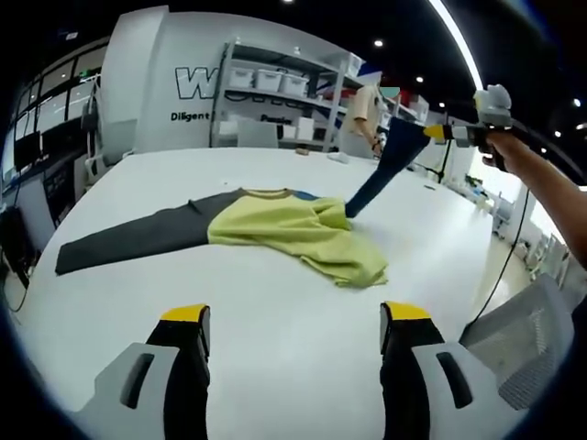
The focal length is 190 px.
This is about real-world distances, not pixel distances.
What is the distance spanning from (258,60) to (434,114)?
504.7 centimetres

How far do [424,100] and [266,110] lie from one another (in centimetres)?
435.9

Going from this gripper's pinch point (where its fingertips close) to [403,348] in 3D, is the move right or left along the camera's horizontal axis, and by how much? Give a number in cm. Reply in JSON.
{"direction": "right", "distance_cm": 4.8}

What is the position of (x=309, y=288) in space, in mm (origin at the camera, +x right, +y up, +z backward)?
(15, -89, -243)

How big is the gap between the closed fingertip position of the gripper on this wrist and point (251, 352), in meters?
0.09

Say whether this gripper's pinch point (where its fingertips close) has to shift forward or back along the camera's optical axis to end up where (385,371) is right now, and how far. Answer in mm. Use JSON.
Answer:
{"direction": "back", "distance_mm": 57}

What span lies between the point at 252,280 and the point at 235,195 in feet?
0.82

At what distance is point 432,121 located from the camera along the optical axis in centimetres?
409.6

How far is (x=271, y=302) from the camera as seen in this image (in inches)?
8.40

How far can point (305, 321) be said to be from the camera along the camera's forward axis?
197 millimetres

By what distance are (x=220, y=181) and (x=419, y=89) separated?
556.5cm

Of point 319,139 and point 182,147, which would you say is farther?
point 319,139

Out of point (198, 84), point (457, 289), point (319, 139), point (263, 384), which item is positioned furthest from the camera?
point (319, 139)

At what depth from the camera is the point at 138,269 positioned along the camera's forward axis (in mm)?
197

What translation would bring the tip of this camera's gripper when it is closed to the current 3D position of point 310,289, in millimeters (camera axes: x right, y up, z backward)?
(19, -40, -117)

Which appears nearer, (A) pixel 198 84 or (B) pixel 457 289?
(B) pixel 457 289

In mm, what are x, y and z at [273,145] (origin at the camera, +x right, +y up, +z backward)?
(-257, 790, -1956)

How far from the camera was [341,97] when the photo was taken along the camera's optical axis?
2619mm

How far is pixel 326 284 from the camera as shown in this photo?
254 mm

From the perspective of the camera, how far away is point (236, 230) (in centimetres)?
29.8

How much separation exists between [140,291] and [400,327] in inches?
10.39

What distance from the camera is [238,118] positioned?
1979mm

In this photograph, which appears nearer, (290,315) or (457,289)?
(290,315)

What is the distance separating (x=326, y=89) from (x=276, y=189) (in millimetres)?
2972

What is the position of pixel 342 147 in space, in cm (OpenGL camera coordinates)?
(35.6, 57.9, -145.5)

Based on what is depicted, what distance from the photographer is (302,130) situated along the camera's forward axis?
92.35 inches

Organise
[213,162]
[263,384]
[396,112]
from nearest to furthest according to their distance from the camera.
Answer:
1. [263,384]
2. [213,162]
3. [396,112]
